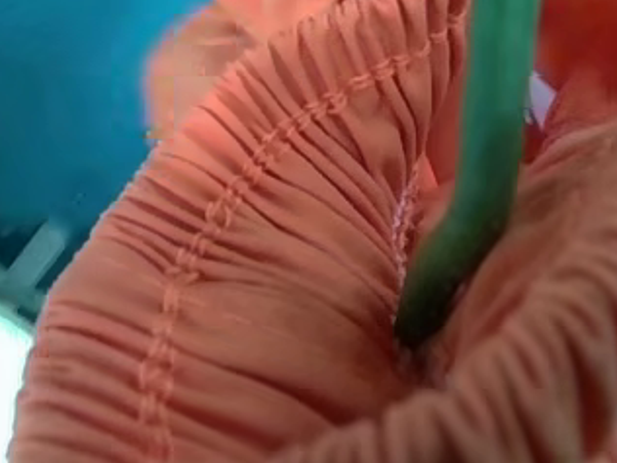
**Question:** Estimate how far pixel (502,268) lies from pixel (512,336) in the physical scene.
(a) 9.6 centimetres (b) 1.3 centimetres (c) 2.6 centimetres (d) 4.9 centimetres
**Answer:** b

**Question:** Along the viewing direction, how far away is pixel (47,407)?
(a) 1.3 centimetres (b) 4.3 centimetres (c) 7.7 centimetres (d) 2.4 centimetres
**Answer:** c

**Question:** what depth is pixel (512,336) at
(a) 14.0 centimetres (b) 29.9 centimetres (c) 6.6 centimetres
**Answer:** c

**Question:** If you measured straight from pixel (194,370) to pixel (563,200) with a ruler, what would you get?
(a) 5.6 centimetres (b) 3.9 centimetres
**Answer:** b

